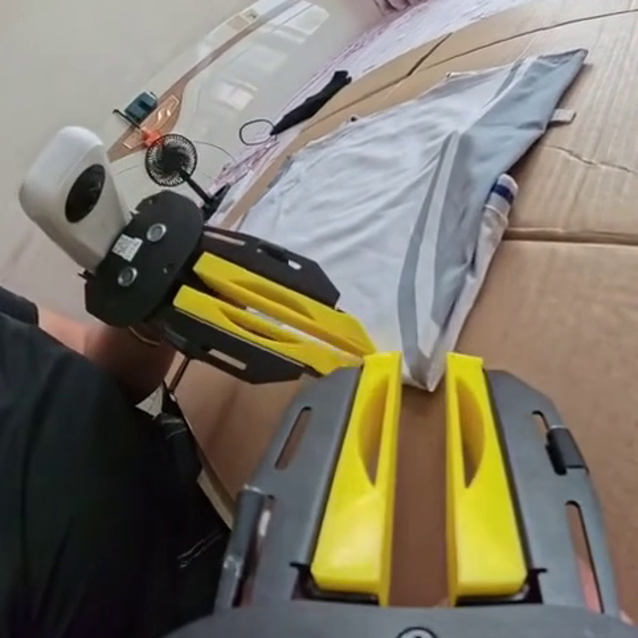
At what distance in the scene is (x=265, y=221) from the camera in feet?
2.580

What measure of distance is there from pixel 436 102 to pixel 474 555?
2.148ft

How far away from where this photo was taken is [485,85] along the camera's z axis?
1.507 ft

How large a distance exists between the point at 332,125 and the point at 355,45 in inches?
70.73

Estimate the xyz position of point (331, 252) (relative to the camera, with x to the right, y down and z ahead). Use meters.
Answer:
(0.014, -0.081, 0.454)

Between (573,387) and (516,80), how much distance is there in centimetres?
43.6

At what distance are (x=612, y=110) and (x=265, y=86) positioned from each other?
2.319m

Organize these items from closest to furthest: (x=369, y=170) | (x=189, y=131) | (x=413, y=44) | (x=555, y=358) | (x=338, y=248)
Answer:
(x=555, y=358) < (x=338, y=248) < (x=369, y=170) < (x=413, y=44) < (x=189, y=131)

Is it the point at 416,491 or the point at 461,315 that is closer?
the point at 416,491

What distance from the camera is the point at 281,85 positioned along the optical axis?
7.090ft

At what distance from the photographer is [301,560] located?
0.194 ft

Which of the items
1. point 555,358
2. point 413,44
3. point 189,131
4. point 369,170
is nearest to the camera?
point 555,358

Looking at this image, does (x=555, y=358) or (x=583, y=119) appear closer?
(x=555, y=358)

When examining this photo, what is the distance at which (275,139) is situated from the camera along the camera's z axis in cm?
171.7

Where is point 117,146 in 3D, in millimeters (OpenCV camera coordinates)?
(-1119, -917, 1788)

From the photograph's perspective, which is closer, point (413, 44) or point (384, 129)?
point (384, 129)

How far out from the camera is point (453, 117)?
1.494 ft

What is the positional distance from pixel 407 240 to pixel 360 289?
6.6 centimetres

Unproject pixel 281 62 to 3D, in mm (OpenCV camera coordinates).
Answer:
(-332, -1644, 2147)

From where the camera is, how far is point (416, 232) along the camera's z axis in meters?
0.341

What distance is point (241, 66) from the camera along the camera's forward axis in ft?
6.689

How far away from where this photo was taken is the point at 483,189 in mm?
265

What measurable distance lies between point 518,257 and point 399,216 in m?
0.163
